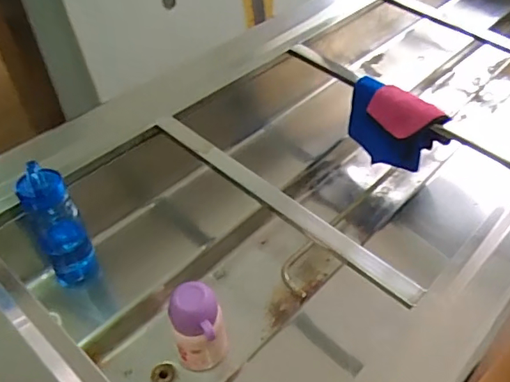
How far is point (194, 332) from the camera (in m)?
0.717
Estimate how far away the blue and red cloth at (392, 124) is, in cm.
98.9
